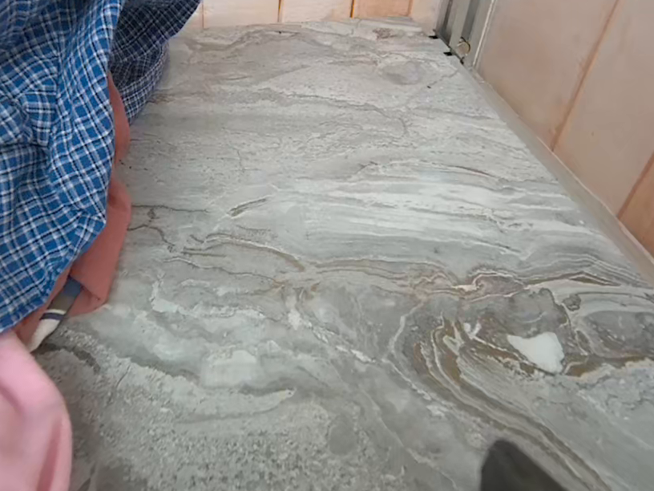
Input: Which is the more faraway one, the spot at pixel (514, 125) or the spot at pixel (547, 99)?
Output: spot at pixel (547, 99)
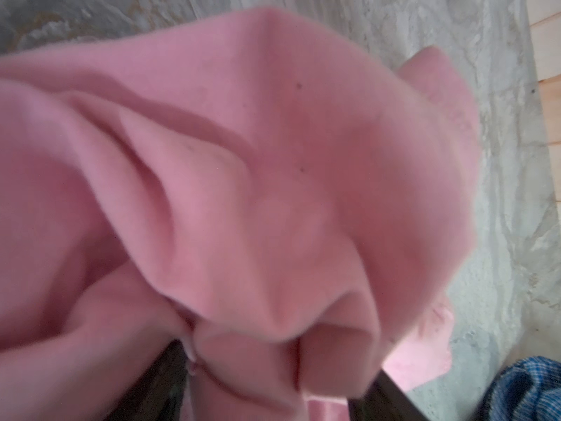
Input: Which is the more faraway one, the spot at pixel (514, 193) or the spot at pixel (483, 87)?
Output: spot at pixel (514, 193)
